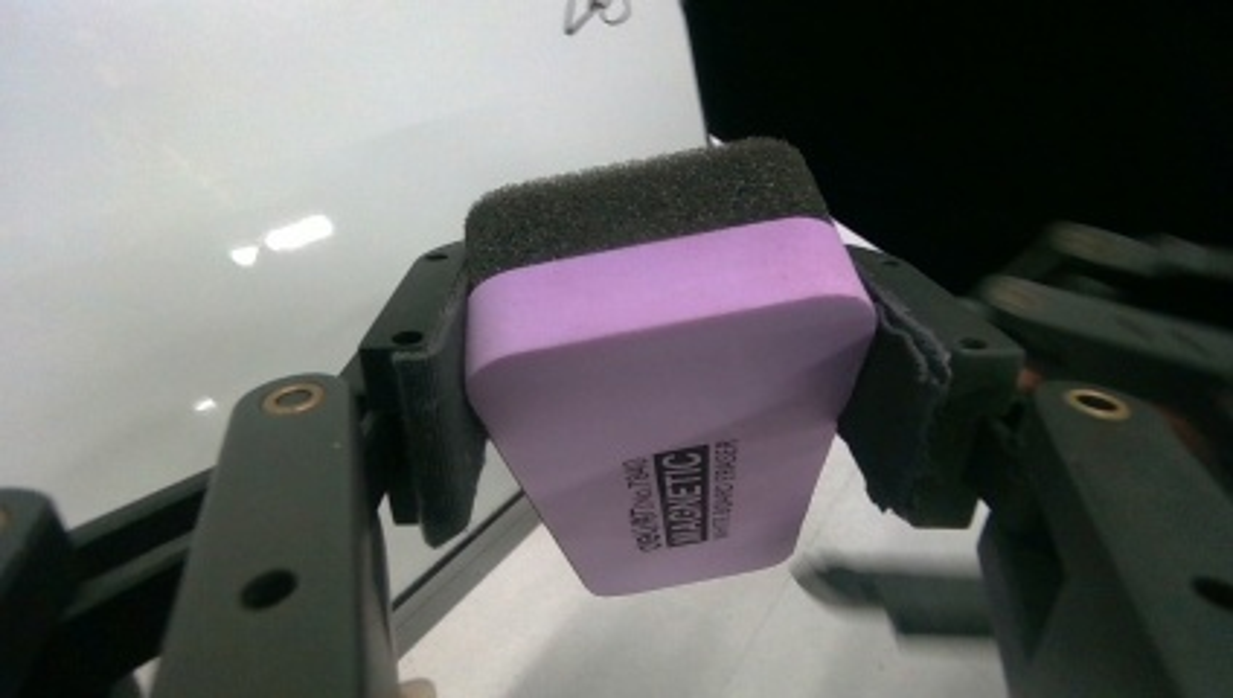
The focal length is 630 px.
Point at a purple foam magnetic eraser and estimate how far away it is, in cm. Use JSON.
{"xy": [664, 353], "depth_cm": 7.4}
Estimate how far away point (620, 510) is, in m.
0.10
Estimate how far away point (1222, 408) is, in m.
0.13
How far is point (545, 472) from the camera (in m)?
0.09
